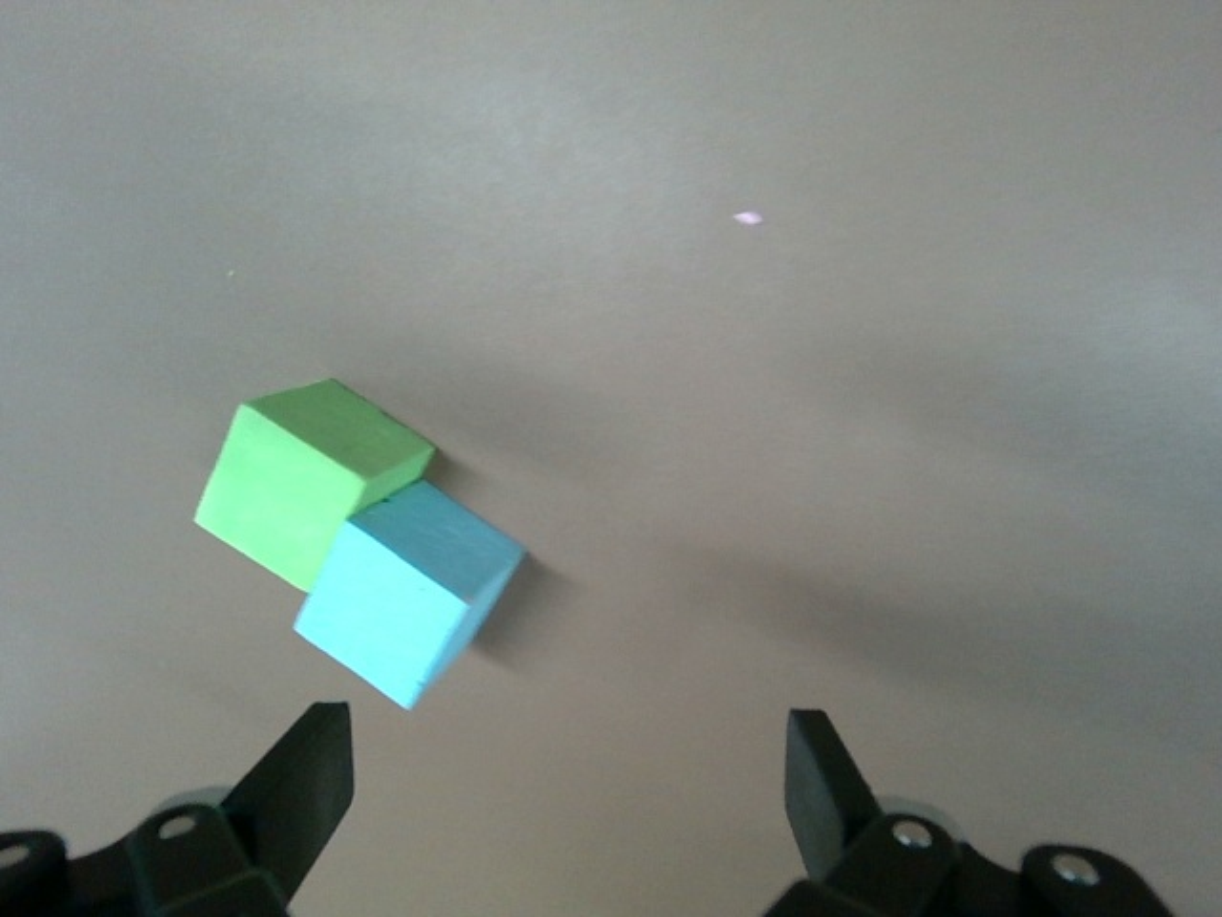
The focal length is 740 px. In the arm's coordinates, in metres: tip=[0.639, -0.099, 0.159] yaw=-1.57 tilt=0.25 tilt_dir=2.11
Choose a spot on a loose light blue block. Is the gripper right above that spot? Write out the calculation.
Loose light blue block: at (411, 595)
Going straight down, the gripper lands at: (675, 528)
Error right in the picture ≈ -0.094 m
Error up in the picture ≈ -0.012 m
Picture right, in the arm's axes = (cos(yaw), sin(yaw)) = (cos(-1.57), sin(-1.57)) = (0.001, -1.000)
Picture up, in the arm's axes = (-sin(yaw), cos(yaw)) = (1.000, 0.001)
Move = error right · picture right + error up · picture up = -0.094 · (0.001, -1.000) + (-0.012) · (1.000, 0.001) = (-0.012, 0.094) m
Goal = tip + move = (0.639, -0.099) + (-0.012, 0.094) = (0.627, -0.005) m
Distance to move = √((-0.012)² + 0.094²) = 0.095 m
Lined up (within 0.02 m)? 0.095 ≥ 0.02, so no
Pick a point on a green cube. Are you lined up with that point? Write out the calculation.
Green cube: at (296, 480)
Going straight down, the gripper lands at: (675, 528)
Error right in the picture ≈ -0.140 m
Error up in the picture ≈ 0.032 m
Picture right, in the arm's axes = (cos(yaw), sin(yaw)) = (cos(-1.57), sin(-1.57)) = (0.001, -1.000)
Picture up, in the arm's axes = (-sin(yaw), cos(yaw)) = (1.000, 0.001)
Move = error right · picture right + error up · picture up = -0.140 · (0.001, -1.000) + 0.032 · (1.000, 0.001) = (0.032, 0.140) m
Goal = tip + move = (0.639, -0.099) + (0.032, 0.140) = (0.671, 0.041) m
Distance to move = √(0.032² + 0.140²) = 0.144 m
Lined up (within 0.02 m)? 0.144 ≥ 0.02, so no
